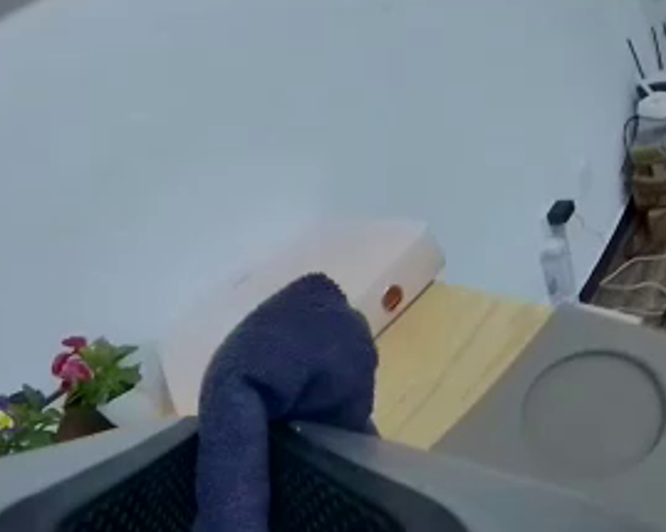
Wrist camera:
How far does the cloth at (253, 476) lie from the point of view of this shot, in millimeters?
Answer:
92 millimeters.
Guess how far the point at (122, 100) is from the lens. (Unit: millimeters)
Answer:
427 millimeters.
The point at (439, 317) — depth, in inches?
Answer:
15.2 inches.
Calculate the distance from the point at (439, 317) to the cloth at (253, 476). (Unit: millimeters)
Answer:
319 millimeters.
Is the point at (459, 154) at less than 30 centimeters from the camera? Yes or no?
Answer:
No.
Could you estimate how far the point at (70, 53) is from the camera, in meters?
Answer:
0.377 meters.
